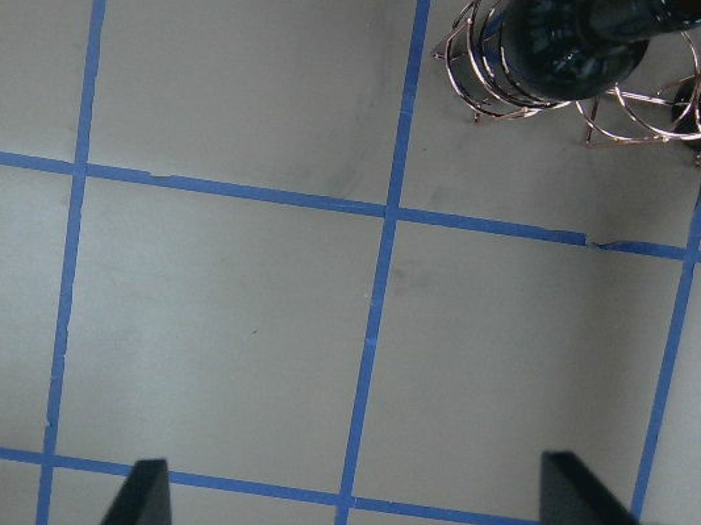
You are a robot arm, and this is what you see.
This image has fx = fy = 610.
How far forward must the end effector still travel before its fingertips draw level with the wine at [570, 33]? Answer in m. Leave out the unit.
0.141
How far must the arm move sideways so the gripper is aligned with the wine at [570, 33]? Answer in m.
right by 0.113
Identify whether the end effector should move up or down in the wrist image to point at the wine at [570, 33].
up
